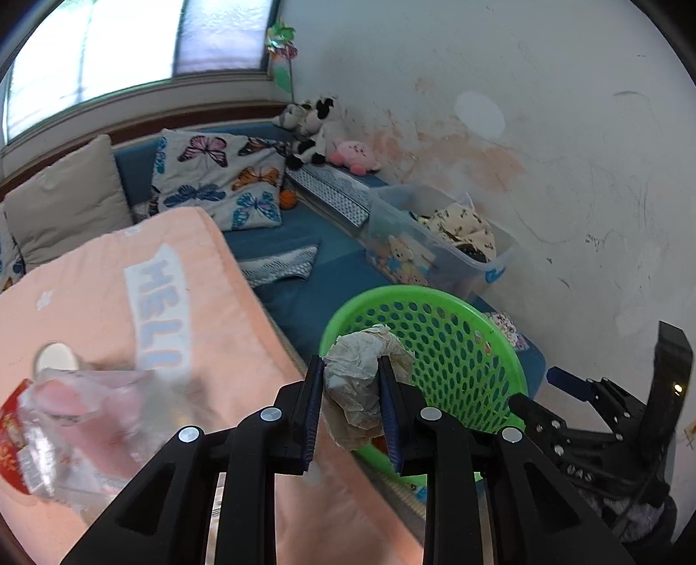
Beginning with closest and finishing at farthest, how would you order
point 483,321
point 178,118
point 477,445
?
point 477,445, point 483,321, point 178,118

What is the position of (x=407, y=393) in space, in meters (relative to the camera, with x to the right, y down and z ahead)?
(0.021, 0.038, 0.087)

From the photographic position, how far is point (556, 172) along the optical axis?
56.9 cm

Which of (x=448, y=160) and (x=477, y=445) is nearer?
(x=477, y=445)

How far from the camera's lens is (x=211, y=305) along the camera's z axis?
298mm

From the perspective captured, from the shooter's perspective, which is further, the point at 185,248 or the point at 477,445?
the point at 185,248

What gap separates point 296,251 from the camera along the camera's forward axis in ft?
2.958

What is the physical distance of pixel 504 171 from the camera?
704mm

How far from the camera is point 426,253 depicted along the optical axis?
71.2 cm

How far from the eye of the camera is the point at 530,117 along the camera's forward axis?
56.1 centimetres

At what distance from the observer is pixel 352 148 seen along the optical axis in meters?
1.049

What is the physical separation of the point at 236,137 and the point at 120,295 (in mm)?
961

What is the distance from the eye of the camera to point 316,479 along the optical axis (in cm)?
17.5

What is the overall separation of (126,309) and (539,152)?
1001 mm

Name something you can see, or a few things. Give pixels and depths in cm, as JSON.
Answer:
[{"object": "green perforated basket", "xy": [392, 293], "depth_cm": 36.2}, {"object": "pink blanket", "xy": [127, 304], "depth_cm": 27.0}]

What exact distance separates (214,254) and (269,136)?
1009 mm

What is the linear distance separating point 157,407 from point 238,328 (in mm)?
146

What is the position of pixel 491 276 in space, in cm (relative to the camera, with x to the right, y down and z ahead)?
(38.2, -1.9, 65.3)
